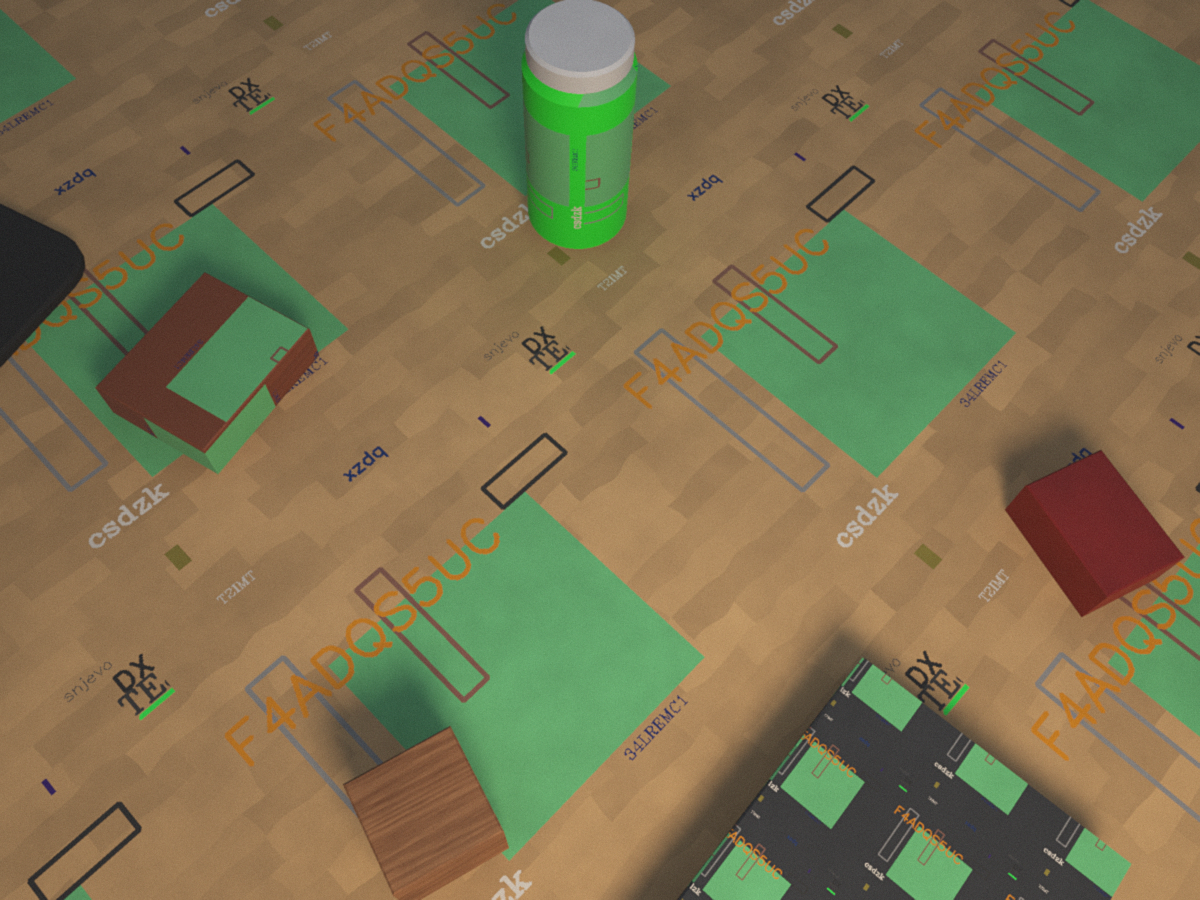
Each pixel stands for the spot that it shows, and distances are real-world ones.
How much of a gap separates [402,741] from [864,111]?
514 mm

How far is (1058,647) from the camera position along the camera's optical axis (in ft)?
1.90

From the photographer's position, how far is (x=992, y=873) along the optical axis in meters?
0.49

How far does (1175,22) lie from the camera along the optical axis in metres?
0.80

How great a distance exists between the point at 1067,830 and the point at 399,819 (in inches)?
12.00

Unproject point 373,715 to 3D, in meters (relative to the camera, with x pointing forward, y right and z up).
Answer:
(0.551, -0.114, -0.134)

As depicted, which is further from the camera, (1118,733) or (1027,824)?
(1118,733)

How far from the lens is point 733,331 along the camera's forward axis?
666 mm

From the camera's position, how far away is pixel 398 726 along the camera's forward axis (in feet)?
1.80

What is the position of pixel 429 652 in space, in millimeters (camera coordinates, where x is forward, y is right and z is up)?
(567, -88, -105)

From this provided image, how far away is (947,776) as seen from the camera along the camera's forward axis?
51.5 centimetres

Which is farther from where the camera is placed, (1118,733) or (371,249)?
(371,249)

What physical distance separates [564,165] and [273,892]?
15.95 inches

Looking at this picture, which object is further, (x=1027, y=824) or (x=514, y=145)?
(x=514, y=145)

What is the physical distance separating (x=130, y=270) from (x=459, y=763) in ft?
1.26

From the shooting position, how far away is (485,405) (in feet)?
2.09

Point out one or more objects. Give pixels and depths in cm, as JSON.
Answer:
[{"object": "cube", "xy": [426, 816], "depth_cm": 47.9}, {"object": "block", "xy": [1092, 532], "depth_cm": 57.3}]

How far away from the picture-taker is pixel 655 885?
51.8cm
